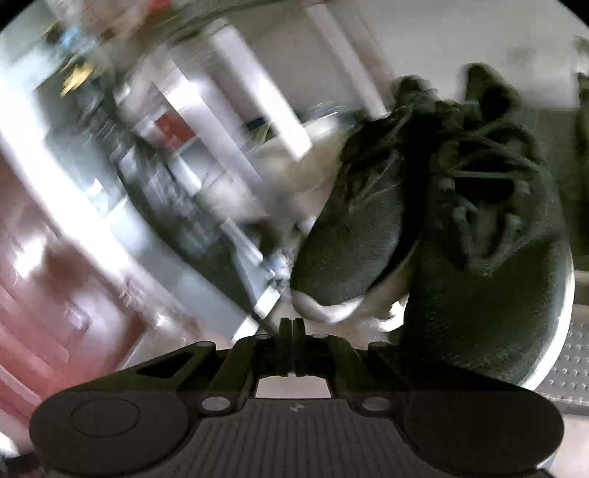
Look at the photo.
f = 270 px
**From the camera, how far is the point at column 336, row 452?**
It's about 40 mm away.

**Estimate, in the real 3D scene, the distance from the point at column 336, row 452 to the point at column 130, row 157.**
It's about 561 mm.

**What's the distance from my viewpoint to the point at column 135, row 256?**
I'd say 531 mm.

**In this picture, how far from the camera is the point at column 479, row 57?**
That's 234 mm.

